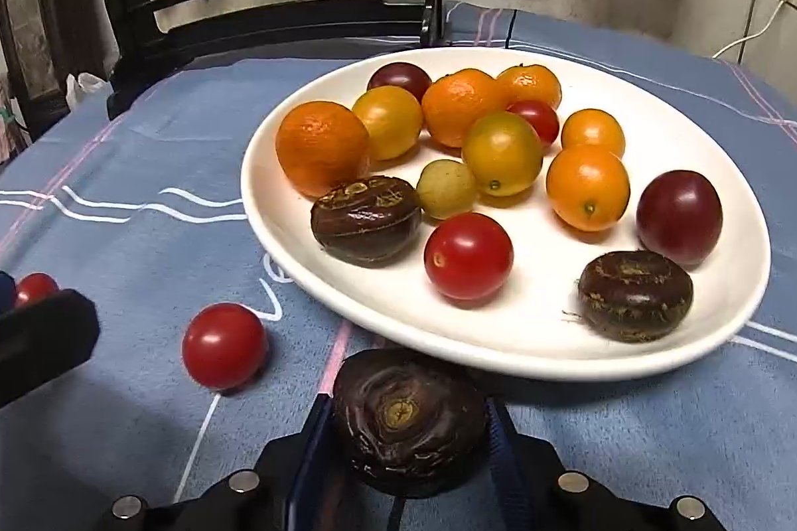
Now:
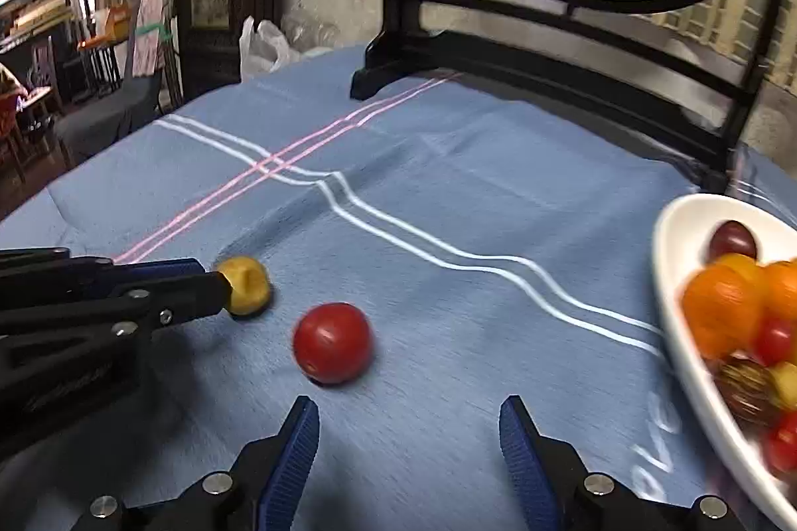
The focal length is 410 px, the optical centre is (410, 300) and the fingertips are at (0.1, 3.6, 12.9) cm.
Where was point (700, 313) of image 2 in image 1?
[285, 155]
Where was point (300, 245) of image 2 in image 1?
[36, 249]
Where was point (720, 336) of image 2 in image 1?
[308, 167]
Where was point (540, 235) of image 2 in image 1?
[197, 164]
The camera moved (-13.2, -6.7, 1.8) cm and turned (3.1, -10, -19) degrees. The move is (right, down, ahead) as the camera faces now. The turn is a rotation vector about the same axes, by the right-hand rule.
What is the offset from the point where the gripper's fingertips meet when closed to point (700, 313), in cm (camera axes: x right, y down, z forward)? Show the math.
Match in image 1: (285, 155)
Lens distortion: too large to triangulate
Depth: about 14.9 cm
Right of the camera: about 12.9 cm
Down from the camera: about 0.6 cm
Offset = (right, down, depth) - fingertips = (12.9, 0.6, 14.9) - (0.1, 3.6, 12.9) = (12.8, -3.0, 2.0) cm
Between the fingers? no
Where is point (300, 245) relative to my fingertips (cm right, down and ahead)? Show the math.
Match in image 1: (36, 249)
Lens distortion: too large to triangulate
Depth: about 20.8 cm
Right of the camera: about -5.8 cm
Down from the camera: about -2.9 cm
Offset = (right, down, depth) - fingertips = (-5.8, -2.9, 20.8) - (0.1, 3.6, 12.9) = (-5.9, -6.5, 7.9) cm
Between the fingers? no
